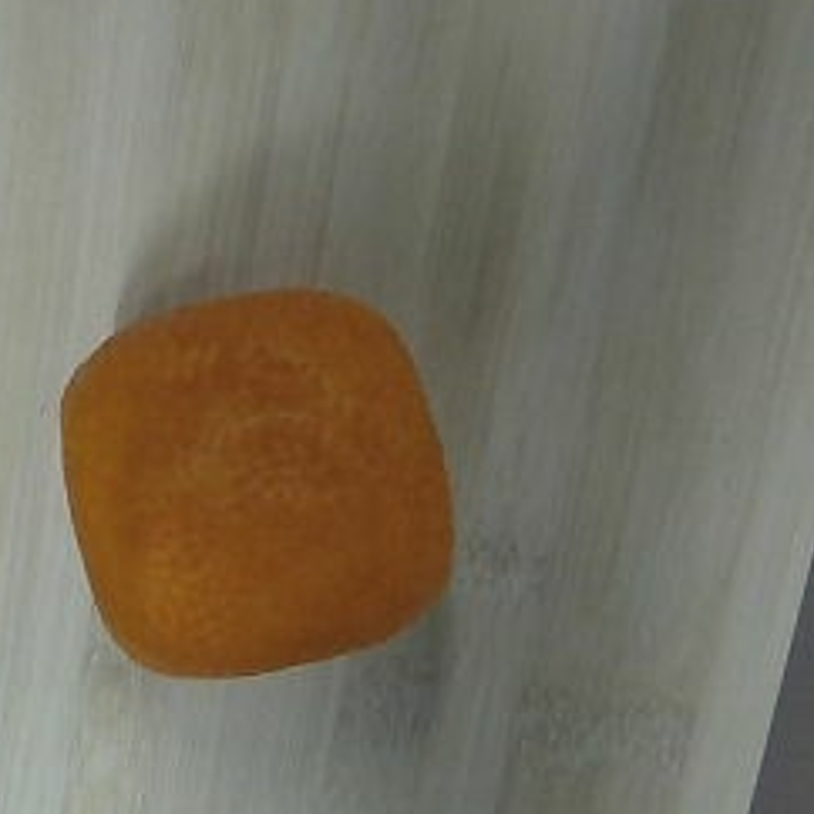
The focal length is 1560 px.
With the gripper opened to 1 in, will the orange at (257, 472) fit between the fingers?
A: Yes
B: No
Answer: B
